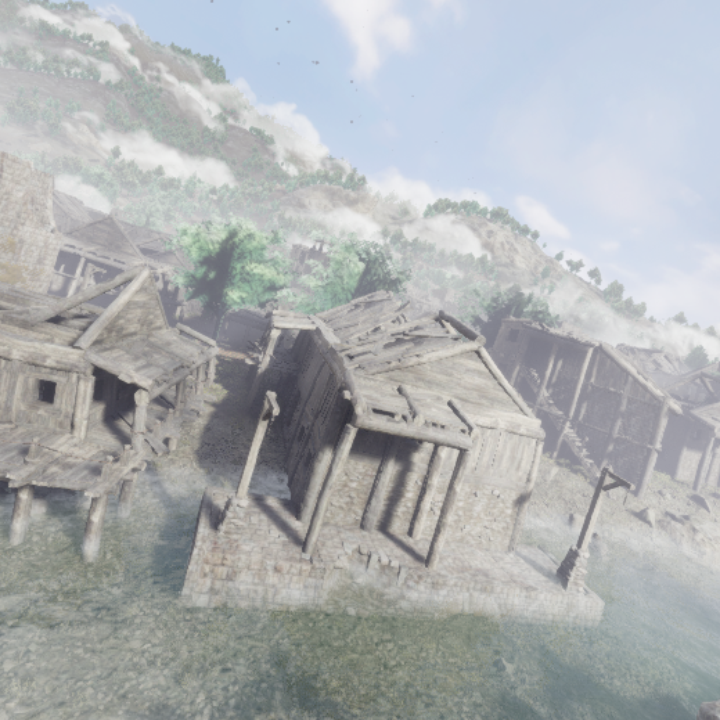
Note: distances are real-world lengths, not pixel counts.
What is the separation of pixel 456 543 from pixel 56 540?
1462 cm

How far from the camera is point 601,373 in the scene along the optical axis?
3201cm

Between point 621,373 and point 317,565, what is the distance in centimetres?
2658

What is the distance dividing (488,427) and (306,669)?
1070 cm

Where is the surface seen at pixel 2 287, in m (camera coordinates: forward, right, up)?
(23.02, -18.32, 3.78)

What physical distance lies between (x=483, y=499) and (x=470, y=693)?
7484 mm

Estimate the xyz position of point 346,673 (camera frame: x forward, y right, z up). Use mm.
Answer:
(12759, -341, -8591)

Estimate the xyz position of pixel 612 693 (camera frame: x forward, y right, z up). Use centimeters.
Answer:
(1462, 809, -1059)

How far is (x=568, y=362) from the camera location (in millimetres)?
33446

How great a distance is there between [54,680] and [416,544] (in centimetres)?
1176

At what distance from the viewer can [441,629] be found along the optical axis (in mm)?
15397

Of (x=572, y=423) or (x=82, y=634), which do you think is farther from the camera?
(x=572, y=423)

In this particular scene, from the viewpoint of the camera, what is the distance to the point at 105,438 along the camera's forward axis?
1698cm

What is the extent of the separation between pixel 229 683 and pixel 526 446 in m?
13.8

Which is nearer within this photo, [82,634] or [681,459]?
[82,634]

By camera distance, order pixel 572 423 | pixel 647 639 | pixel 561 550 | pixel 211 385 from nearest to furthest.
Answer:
pixel 647 639 → pixel 561 550 → pixel 211 385 → pixel 572 423

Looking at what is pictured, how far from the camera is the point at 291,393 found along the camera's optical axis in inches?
1030

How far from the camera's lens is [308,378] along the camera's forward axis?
23.3 m

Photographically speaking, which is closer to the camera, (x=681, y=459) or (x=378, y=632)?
(x=378, y=632)

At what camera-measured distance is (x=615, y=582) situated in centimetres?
2112

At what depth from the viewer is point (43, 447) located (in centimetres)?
1509

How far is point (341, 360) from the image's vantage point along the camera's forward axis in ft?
60.4

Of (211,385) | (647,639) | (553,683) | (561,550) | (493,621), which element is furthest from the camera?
(211,385)
